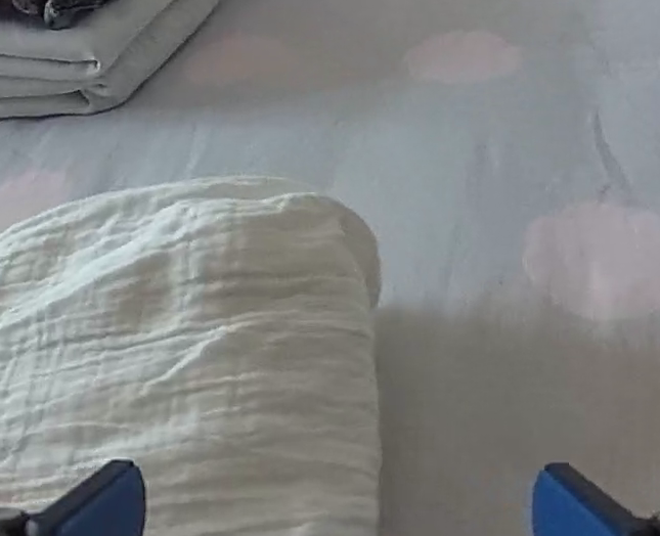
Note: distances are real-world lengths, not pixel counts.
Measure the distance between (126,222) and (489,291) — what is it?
5.53 inches

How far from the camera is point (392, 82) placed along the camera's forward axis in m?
0.436

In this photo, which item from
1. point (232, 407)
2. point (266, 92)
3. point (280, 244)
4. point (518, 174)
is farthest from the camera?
point (266, 92)

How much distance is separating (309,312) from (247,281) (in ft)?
0.071

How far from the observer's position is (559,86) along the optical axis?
0.406 m

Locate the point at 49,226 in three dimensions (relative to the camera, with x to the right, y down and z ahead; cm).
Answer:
(-10.4, -1.6, 27.2)

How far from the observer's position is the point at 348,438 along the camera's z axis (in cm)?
20.7

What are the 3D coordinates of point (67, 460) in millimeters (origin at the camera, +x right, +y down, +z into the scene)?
(-74, 54, 202)

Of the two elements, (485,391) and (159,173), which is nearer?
(485,391)

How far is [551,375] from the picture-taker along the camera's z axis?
259 millimetres

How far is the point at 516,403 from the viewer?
254mm

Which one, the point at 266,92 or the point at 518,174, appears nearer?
the point at 518,174

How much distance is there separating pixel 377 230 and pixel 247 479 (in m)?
0.160

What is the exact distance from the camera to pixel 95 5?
0.455 meters

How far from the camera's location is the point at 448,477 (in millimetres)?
236

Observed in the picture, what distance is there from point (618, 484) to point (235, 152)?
0.266m

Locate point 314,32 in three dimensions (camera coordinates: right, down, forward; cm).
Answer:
(-1.1, -16.2, 51.1)

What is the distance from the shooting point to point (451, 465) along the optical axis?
239mm

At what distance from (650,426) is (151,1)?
39.8 centimetres

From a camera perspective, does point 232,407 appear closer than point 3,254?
Yes

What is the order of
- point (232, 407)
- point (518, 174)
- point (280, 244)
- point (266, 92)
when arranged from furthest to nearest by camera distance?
point (266, 92), point (518, 174), point (280, 244), point (232, 407)

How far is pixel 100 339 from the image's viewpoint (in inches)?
8.90

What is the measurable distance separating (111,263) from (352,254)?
80mm
